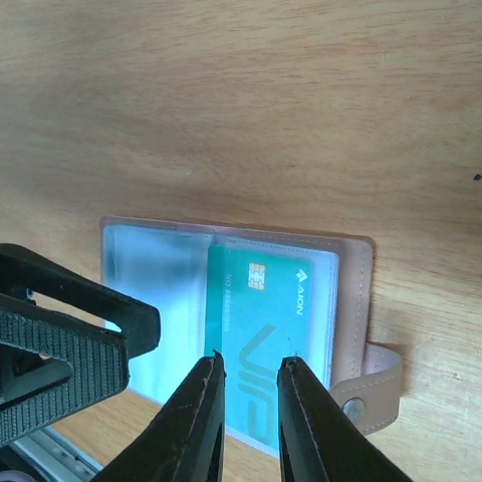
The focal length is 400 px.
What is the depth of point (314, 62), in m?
0.158
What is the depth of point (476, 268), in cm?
13.4
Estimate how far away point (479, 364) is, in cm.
13.6
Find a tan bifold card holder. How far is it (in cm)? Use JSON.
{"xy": [258, 296], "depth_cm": 16.9}
